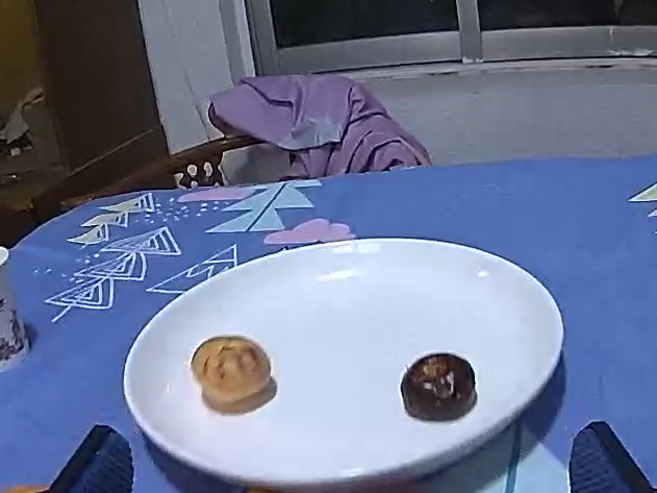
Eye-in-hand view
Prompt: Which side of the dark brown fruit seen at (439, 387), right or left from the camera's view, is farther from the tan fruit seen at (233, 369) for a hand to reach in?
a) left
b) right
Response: b

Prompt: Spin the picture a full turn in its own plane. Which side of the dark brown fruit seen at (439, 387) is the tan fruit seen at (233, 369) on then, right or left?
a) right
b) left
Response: b

